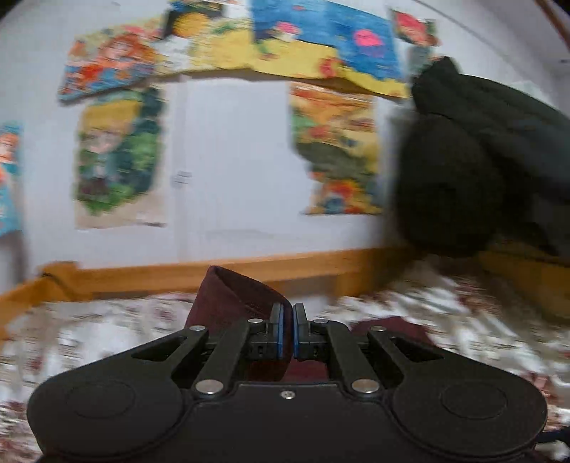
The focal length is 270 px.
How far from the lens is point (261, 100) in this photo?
63.4 cm

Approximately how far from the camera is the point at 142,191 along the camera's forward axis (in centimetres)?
58.6

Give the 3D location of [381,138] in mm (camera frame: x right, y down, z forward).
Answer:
(284, -323, 731)

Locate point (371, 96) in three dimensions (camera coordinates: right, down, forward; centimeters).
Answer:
(25.9, -46.1, 70.9)

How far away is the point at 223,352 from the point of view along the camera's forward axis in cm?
7.6

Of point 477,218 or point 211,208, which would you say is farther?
point 211,208

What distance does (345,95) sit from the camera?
68.8cm

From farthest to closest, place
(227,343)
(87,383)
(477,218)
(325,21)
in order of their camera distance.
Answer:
(325,21) → (477,218) → (227,343) → (87,383)

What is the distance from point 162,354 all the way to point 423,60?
3.705ft

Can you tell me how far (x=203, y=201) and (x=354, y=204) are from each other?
1.346 ft

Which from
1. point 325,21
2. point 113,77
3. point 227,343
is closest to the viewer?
point 227,343

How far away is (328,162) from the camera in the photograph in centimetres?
70.1

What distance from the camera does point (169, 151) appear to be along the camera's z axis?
0.593 meters

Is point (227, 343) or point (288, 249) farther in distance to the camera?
point (288, 249)

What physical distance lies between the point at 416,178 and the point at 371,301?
1.009 ft

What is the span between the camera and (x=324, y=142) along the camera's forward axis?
2.264ft

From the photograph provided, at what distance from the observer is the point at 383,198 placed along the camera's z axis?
2.493ft

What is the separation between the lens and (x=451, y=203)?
432 millimetres

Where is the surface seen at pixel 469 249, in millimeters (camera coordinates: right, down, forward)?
(391, 10, 482)

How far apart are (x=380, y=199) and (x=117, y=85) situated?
0.832m

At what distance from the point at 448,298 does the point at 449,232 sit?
6.59 inches

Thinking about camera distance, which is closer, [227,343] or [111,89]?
[227,343]

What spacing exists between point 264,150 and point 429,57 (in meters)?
0.784
